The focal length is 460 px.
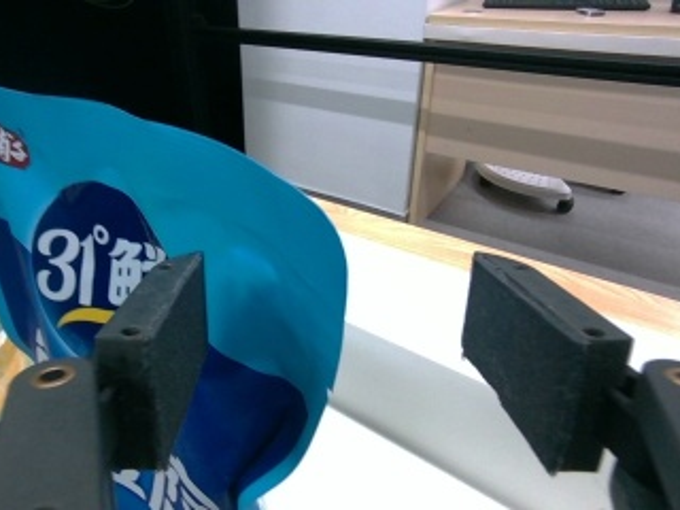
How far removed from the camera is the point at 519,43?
125.1 cm

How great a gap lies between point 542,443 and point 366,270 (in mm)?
413

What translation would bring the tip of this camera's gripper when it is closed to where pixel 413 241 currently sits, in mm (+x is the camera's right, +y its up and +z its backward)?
(91, 24, -468)

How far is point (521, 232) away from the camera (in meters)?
1.774

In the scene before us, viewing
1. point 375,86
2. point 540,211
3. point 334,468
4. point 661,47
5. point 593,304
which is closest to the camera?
point 334,468

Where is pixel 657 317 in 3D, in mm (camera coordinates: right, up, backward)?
(305, -60, -473)

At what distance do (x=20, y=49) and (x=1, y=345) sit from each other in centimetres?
123.3

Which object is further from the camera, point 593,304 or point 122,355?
point 593,304

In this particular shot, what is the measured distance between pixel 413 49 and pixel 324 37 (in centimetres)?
24.6

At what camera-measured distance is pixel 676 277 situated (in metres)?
1.561

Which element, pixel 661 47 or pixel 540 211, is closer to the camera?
pixel 661 47

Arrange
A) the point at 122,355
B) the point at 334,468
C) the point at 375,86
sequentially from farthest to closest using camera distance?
the point at 375,86 → the point at 334,468 → the point at 122,355

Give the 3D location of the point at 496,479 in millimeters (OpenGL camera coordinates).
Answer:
(95, -138, -293)

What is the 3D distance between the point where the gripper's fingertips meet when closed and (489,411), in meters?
0.205

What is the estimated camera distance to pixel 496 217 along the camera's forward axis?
186.3 cm

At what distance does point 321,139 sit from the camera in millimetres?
1729

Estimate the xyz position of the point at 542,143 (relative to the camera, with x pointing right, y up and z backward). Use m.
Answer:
(0.587, 0.326, -1.401)

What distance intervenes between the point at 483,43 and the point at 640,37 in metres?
0.355

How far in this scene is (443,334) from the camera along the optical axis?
0.419m

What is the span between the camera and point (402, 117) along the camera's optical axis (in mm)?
1541

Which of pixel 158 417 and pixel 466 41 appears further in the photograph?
pixel 466 41

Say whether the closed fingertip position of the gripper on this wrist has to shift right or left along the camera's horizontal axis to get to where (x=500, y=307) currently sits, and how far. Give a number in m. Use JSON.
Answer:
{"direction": "right", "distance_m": 0.034}

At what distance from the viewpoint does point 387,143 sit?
5.284 ft

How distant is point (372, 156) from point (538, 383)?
162.2cm

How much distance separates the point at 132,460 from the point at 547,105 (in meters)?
1.482

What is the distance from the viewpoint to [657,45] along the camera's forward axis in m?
1.122

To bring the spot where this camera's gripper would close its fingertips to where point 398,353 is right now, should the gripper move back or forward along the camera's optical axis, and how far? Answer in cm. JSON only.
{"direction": "forward", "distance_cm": 18.5}
